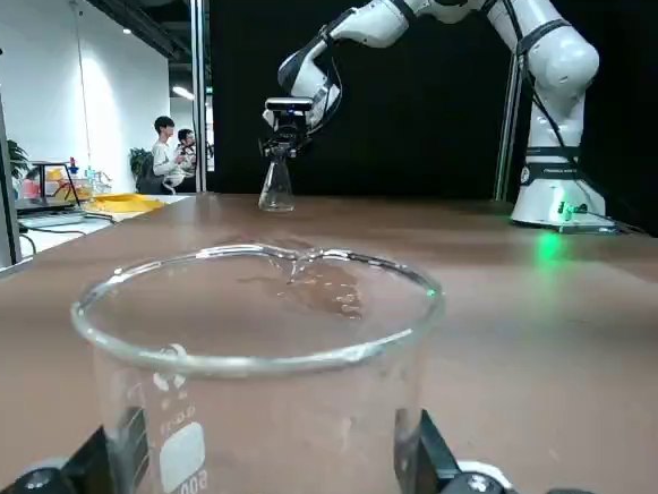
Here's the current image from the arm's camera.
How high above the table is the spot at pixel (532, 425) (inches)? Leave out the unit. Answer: 0.0
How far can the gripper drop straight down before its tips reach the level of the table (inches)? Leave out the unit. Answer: 2.5
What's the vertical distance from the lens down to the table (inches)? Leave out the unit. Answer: 6.1
